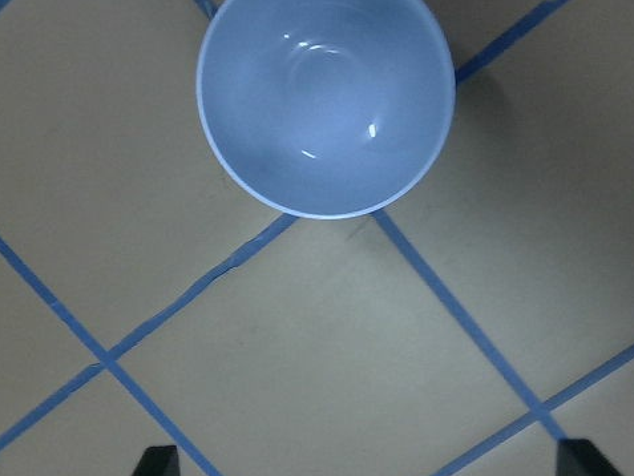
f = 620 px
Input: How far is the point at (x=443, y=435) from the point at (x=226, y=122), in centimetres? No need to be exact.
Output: roughly 29 centimetres
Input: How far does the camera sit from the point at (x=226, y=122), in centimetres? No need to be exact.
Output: roughly 36 centimetres
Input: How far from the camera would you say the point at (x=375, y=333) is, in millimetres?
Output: roughly 456 millimetres
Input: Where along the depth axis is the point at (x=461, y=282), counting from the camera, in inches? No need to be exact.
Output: roughly 17 inches
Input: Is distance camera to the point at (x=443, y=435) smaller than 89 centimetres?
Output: yes
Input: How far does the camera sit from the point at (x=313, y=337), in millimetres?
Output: roughly 460 millimetres
